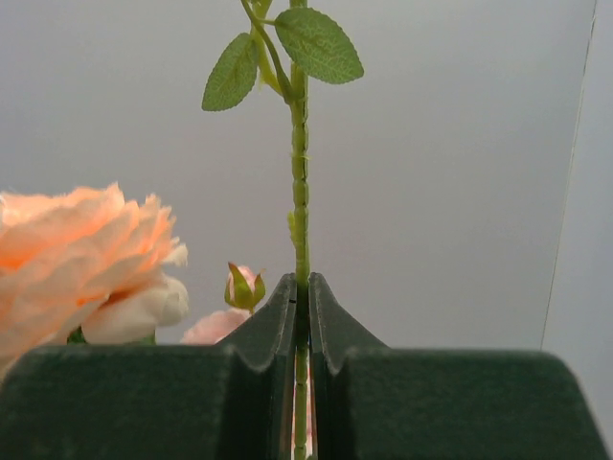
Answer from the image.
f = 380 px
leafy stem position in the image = (299, 172)
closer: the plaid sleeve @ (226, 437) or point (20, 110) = plaid sleeve not visible
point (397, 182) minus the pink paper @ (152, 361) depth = not in view
